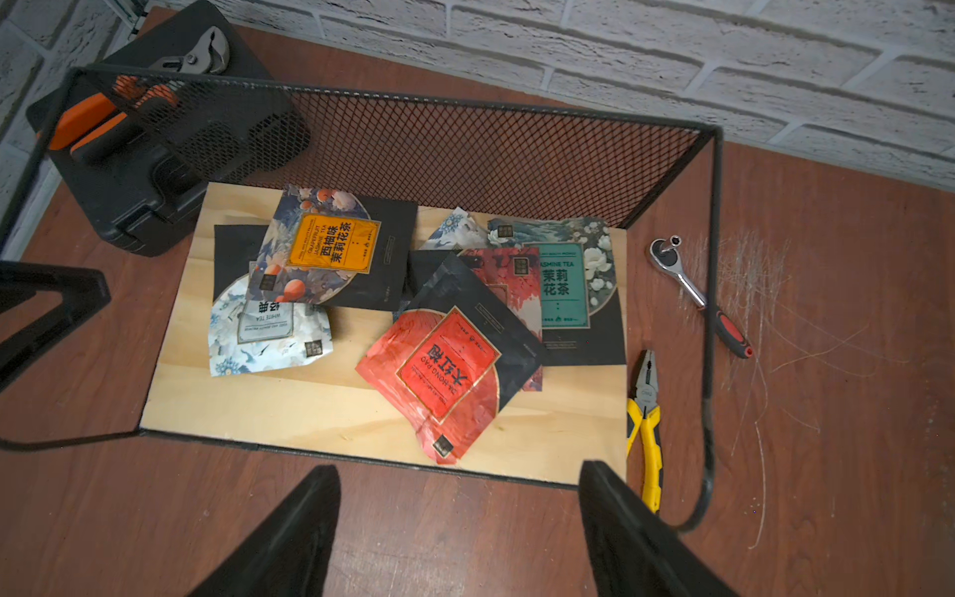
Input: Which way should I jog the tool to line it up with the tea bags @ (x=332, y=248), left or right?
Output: left
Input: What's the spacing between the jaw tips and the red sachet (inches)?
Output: ~4.2 inches
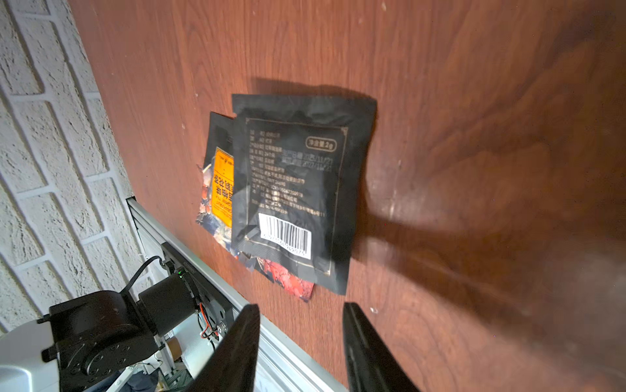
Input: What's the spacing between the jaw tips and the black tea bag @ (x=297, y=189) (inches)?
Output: ~2.2 inches
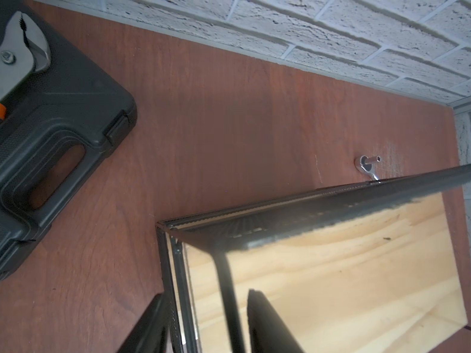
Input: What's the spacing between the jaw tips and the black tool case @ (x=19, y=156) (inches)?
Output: ~8.5 inches
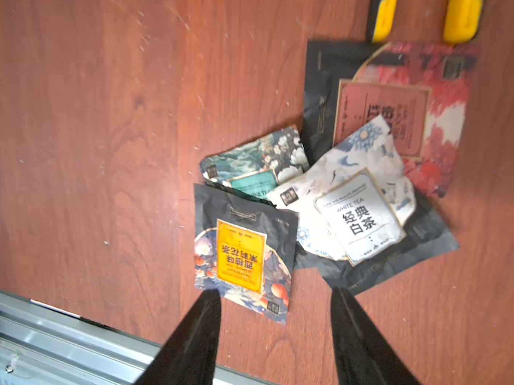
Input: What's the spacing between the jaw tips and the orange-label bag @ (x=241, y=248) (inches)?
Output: ~3.1 inches
